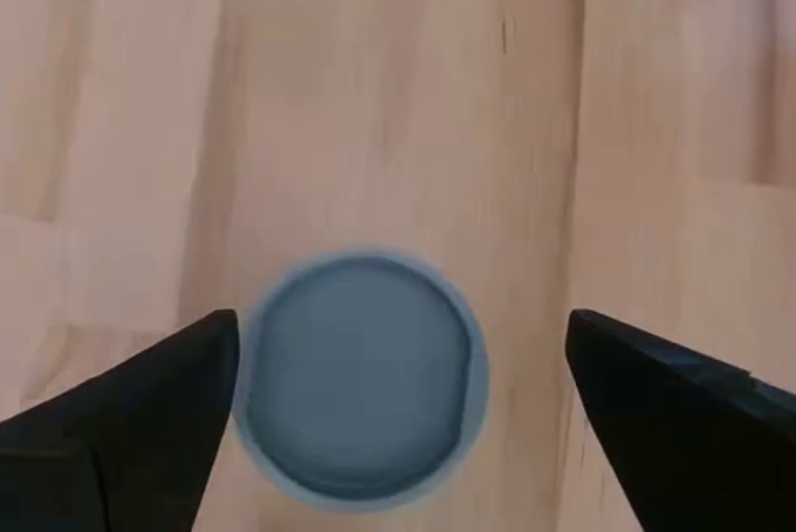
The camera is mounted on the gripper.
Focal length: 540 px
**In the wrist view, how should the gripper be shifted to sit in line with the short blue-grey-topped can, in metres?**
left: 0.010, then down: 0.030

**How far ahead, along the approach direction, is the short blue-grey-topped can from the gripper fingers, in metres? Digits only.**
0.019

